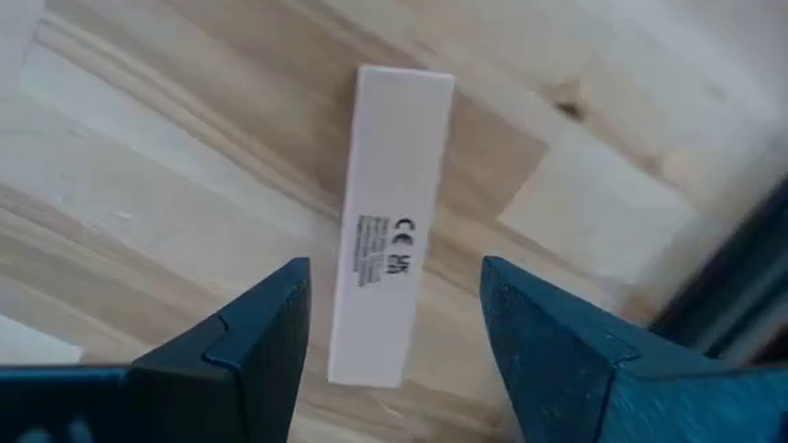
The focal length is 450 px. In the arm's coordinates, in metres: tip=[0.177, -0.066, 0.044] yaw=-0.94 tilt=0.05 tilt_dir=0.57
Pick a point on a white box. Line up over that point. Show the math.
White box: pixel (389, 220)
Spot straight below the gripper: (388, 211)
Error right in the picture ≈ 0.001 m
Error up in the picture ≈ -0.004 m
Picture right, in the arm's axes = (cos(yaw), sin(yaw)) = (cos(-0.94), sin(-0.94)) = (0.590, -0.808)
Picture up, in the arm's axes = (-sin(yaw), cos(yaw)) = (0.808, 0.590)
Move = error right × picture right + error up × picture up = 0.001 × (0.590, -0.808) + (-0.004) × (0.808, 0.590) = (-0.003, -0.003) m
Goal = tip + move = (0.177, -0.066) + (-0.003, -0.003) = (0.174, -0.069) m
Length of the move = √((-0.003)² + (-0.003)²) = 0.004 m
Already lined up (within 0.02 m)? 0.004 < 0.02, so yes
